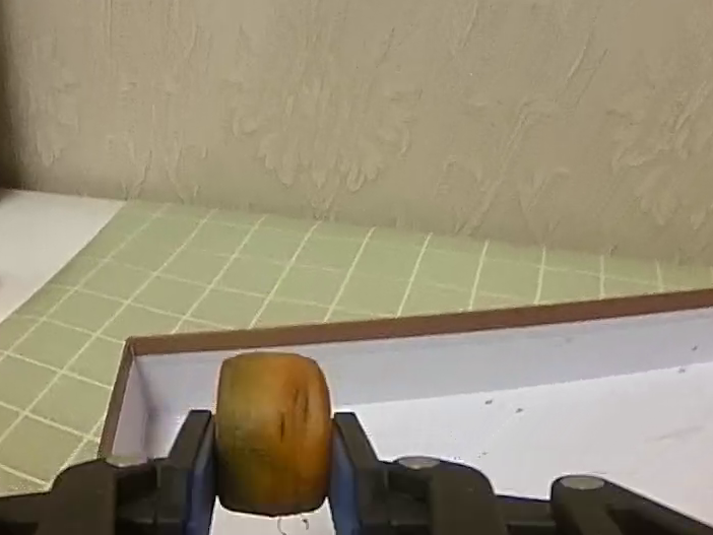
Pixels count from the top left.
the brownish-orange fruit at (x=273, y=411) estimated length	3.2 cm.
